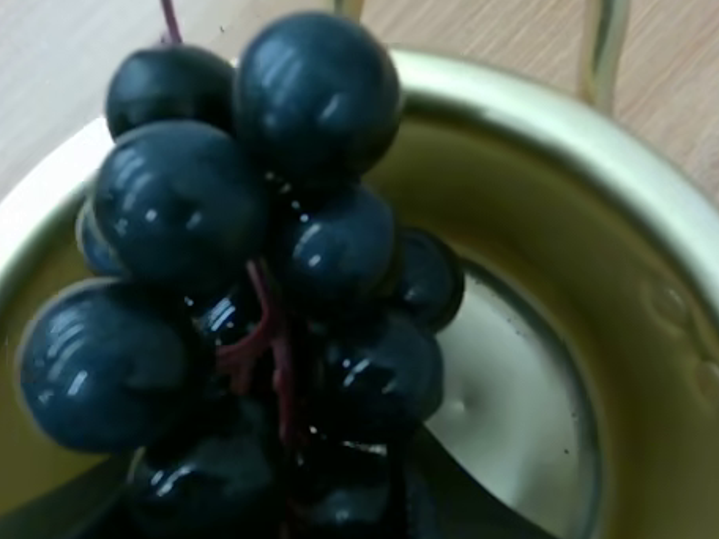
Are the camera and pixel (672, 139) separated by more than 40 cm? nope
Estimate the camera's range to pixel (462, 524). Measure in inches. 2.9 in
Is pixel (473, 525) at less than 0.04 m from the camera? nope
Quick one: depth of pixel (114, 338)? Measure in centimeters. 7.6 cm
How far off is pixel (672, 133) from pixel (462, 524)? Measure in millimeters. 151 mm
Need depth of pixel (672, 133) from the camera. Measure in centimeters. 18.0 cm
